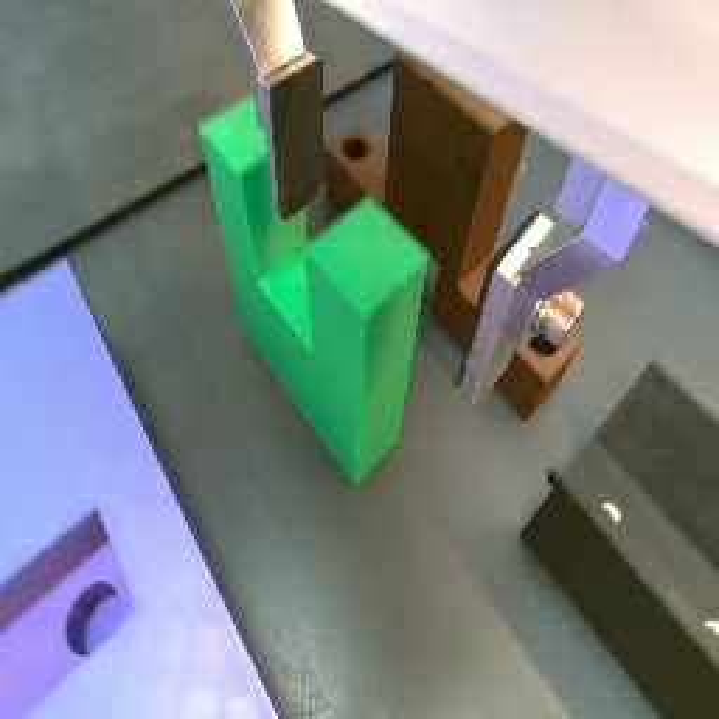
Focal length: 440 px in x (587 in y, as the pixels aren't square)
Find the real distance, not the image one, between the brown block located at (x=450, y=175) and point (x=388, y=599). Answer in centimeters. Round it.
That's roughly 15 centimeters.

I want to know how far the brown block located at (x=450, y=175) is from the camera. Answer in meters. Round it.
Looks like 0.21 meters.

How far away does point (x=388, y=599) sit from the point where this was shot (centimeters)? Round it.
Roughly 19 centimeters.

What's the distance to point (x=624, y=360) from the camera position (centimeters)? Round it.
That's 26 centimeters.

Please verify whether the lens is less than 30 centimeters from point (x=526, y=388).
yes

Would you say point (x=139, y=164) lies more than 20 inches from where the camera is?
no

